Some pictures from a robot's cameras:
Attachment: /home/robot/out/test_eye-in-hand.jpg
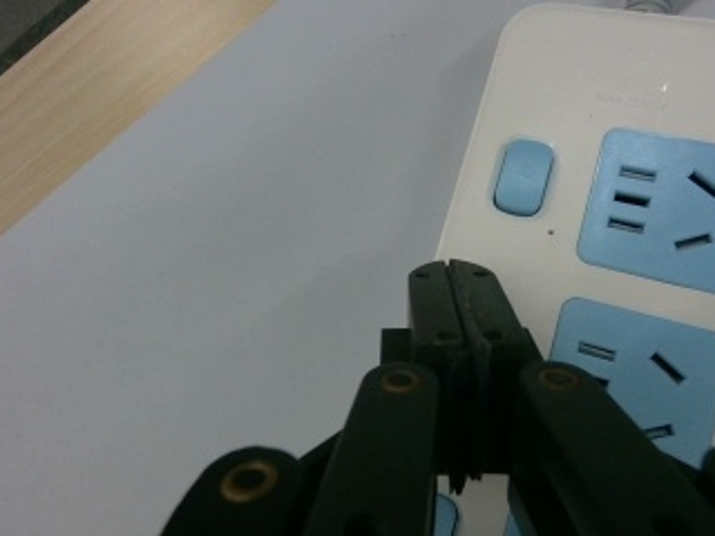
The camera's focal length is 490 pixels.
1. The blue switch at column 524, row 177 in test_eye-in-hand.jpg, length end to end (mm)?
around 18 millimetres
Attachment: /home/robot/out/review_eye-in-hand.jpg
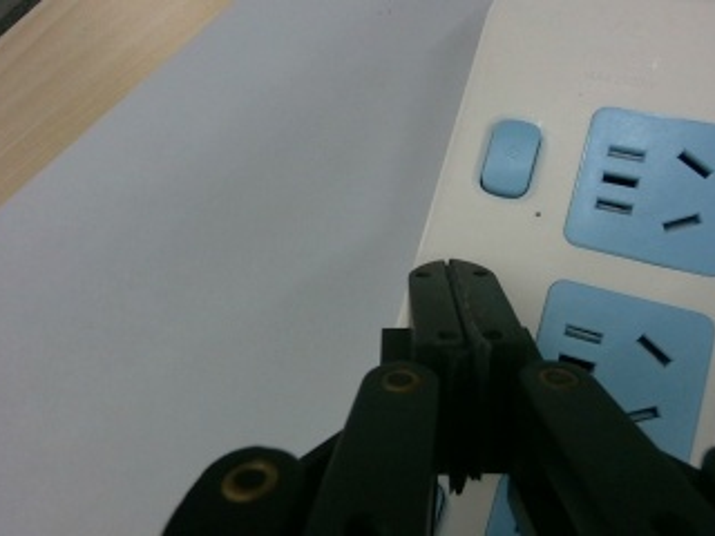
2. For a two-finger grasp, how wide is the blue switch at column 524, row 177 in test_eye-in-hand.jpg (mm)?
around 12 millimetres
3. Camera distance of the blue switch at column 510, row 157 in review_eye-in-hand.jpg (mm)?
around 114 millimetres
